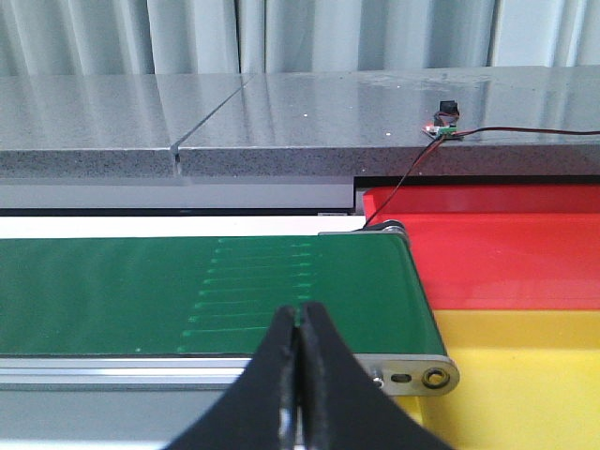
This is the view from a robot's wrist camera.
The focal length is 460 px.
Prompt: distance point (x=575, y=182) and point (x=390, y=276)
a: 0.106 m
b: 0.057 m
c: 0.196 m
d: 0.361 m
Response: d

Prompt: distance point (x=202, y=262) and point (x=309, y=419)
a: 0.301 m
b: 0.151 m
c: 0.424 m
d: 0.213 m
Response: a

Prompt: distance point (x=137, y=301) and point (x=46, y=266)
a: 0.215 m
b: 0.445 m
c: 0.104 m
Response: c

